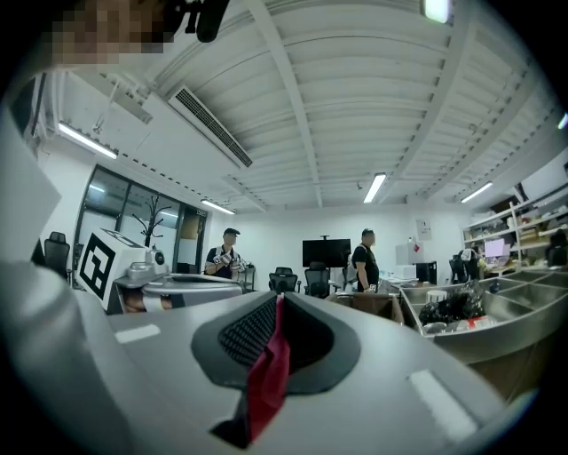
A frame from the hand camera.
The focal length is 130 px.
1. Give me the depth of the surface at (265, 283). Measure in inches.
Approx. 135.9 in
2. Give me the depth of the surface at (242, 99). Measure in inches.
Approx. 53.4 in
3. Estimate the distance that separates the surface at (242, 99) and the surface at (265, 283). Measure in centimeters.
Approx. 393.9 cm
